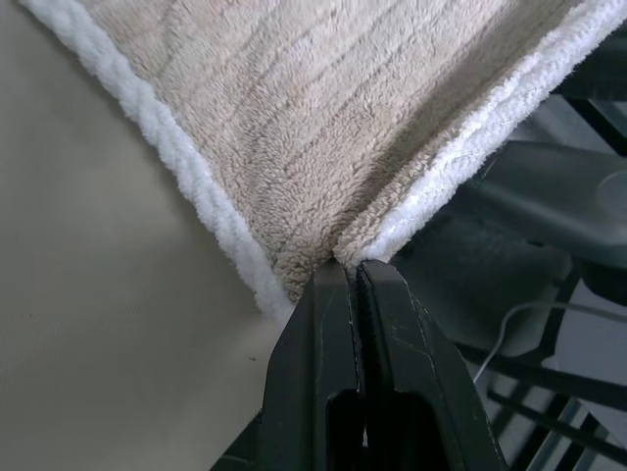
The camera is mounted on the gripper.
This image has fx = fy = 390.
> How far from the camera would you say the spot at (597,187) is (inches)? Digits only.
12.5
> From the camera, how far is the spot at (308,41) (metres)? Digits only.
0.101
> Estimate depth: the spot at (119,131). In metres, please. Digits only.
0.109
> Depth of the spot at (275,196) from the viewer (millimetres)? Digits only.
98
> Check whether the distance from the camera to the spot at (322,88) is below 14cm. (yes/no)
Yes
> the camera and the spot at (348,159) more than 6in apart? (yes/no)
No
